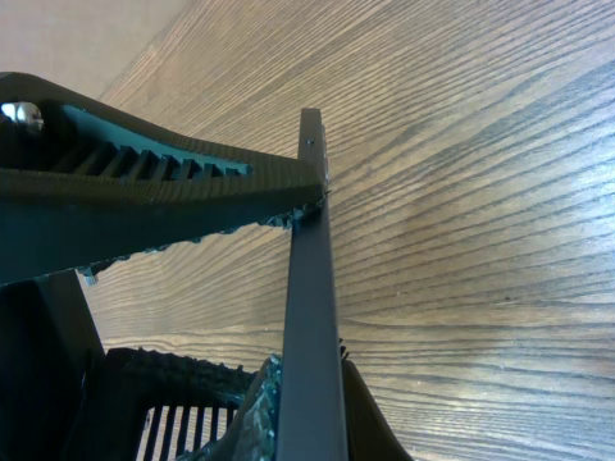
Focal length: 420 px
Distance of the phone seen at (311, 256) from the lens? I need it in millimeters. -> 88 millimeters
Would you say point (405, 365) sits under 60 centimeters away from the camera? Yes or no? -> Yes
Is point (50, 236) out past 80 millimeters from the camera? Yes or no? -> No
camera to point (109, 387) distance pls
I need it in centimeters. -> 14.0 centimeters
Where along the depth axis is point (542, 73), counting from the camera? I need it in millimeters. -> 218 millimeters
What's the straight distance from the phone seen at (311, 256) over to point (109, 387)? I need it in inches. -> 3.8 inches
